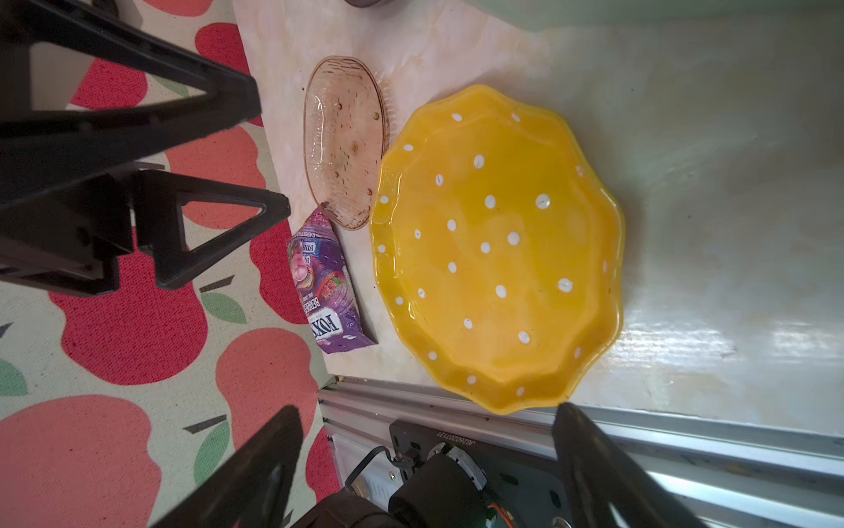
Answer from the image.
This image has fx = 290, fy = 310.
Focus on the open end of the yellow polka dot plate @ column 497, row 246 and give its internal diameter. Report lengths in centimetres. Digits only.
18.6
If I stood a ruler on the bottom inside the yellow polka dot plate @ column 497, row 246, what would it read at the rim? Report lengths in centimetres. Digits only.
1.7
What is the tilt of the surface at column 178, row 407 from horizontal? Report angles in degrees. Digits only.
88
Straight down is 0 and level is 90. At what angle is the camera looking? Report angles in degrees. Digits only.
47
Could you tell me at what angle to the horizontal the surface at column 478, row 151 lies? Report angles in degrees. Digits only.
1
